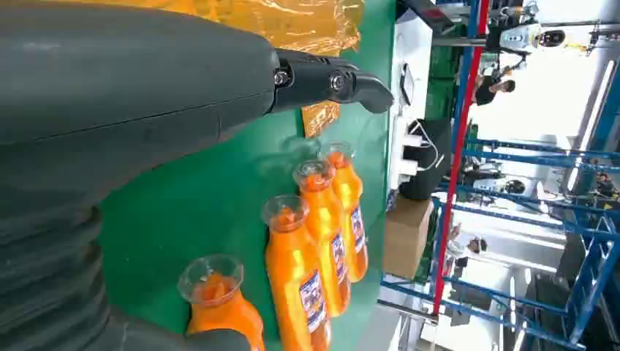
Which is closer: the point at (220,287), the point at (292,275)?
The point at (220,287)
How long would a straight line from the point at (232,295) to the point at (292,312) be? Roughly is fine. Write numbers in words.
One hundred sixty-two millimetres
From the camera's viewpoint, is the point at (157,318) closer in than the point at (292,312)? True or false?
True
I'd like to know which is nearer the camera: the point at (278,243) or the point at (221,308).
The point at (221,308)
Find the distance between the point at (232,295) and the camera. Roughly is fine. Write numbers in words.
Three hundred fourteen millimetres
How far is the point at (278,243) from the point at (220,287)? Roughly is fine. Write numbers in words.
One hundred twenty-two millimetres
